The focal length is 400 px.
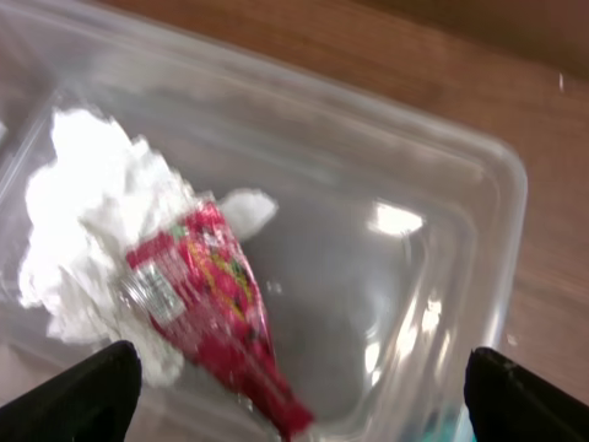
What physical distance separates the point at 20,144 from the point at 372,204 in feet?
0.863

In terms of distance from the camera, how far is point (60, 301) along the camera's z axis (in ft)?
0.755

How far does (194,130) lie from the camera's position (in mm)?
300

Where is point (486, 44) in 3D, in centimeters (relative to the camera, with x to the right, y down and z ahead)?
(15.2, -13.9, 30.9)

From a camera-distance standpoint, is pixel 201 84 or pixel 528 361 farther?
pixel 528 361

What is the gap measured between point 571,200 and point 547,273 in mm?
57

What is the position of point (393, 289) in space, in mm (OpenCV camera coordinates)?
(67, 46, 266)

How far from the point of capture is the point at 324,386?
25.5cm

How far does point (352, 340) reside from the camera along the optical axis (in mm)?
261

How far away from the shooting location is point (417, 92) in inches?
11.95

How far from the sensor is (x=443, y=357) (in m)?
0.258

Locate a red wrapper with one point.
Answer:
(206,308)

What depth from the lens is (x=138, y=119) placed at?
0.305 metres

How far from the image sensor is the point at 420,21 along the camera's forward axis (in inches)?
12.48

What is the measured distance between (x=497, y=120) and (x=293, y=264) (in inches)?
7.35

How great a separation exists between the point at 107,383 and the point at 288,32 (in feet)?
1.007

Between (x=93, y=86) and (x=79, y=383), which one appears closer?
(x=79, y=383)

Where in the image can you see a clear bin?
[487,247]
